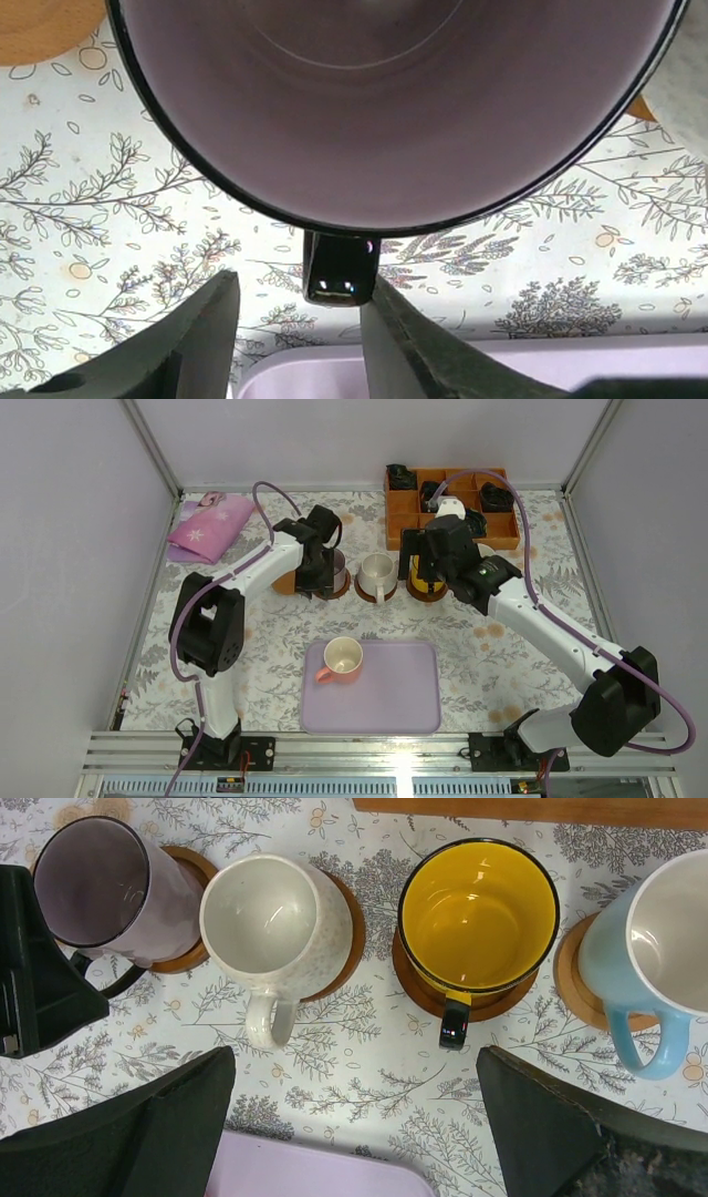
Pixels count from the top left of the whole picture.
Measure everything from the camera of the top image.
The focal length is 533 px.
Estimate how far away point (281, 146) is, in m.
0.107
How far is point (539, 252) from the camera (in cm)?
22.6
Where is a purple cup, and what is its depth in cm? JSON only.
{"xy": [404, 44], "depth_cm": 16.4}
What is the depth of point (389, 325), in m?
0.103
